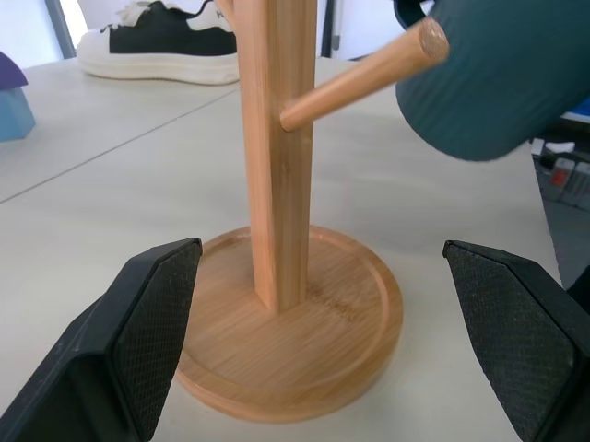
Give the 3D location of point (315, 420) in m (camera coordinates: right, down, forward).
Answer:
(0.009, 0.083, 0.150)

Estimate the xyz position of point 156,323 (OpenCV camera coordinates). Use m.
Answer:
(-0.027, 0.020, 0.071)

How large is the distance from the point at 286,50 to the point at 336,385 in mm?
131

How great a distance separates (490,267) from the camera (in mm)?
78

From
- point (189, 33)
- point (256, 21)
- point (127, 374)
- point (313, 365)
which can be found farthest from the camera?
point (189, 33)

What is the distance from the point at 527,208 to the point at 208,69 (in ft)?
1.52

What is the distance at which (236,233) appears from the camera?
0.771ft

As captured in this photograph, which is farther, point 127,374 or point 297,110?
point 297,110

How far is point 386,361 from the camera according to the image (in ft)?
0.54

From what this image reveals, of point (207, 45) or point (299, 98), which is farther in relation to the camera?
point (207, 45)

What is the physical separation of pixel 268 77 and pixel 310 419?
0.440 feet

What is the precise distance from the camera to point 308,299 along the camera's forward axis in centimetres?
19.2

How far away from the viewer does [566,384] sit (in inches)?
2.35

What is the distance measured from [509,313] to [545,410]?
1.8 centimetres

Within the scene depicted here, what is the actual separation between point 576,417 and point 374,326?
11.7 centimetres

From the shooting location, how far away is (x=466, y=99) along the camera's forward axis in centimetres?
14.7

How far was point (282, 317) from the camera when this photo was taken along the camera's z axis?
18.1 centimetres

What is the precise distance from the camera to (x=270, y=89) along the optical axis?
0.12 meters

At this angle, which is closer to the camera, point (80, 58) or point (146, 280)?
point (146, 280)

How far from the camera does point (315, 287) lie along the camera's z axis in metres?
0.20

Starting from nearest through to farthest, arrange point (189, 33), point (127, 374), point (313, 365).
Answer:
point (127, 374)
point (313, 365)
point (189, 33)

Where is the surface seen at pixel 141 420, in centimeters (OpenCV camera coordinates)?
(-2.8, 3.6, 6.5)

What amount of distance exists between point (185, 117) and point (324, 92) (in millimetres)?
374
